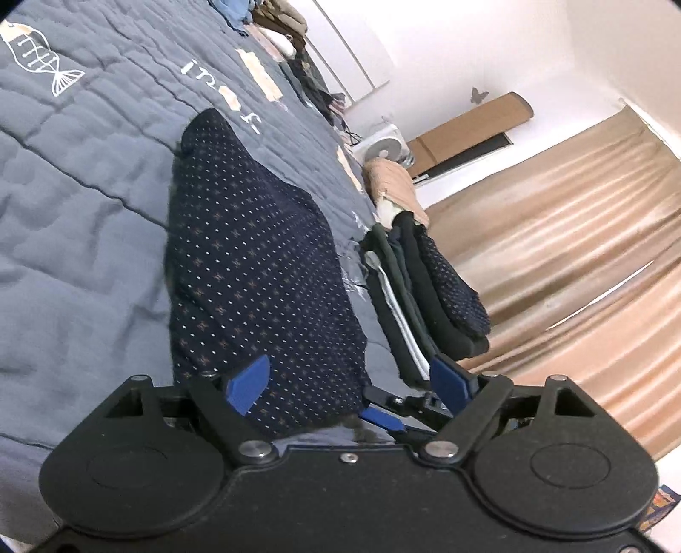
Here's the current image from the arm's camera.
For the spot at pixel (592, 195) and the spot at pixel (370, 470), whose distance to the camera is larger?
[1] the spot at pixel (592, 195)
[2] the spot at pixel (370, 470)
-> [1]
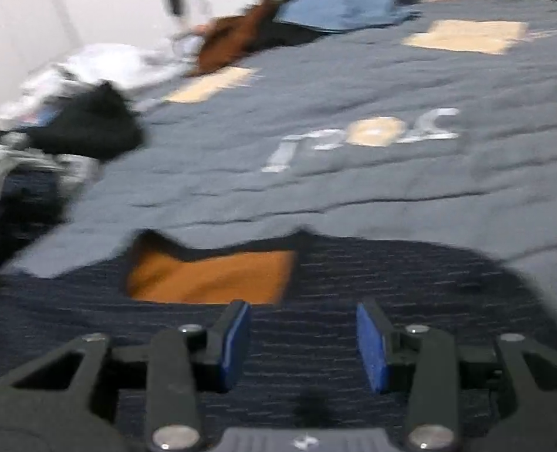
For the spot at pixel (277, 43) and the spot at pixel (105, 351), whose distance to the camera is larger?
[1] the spot at pixel (105, 351)
[2] the spot at pixel (277, 43)
-> [2]
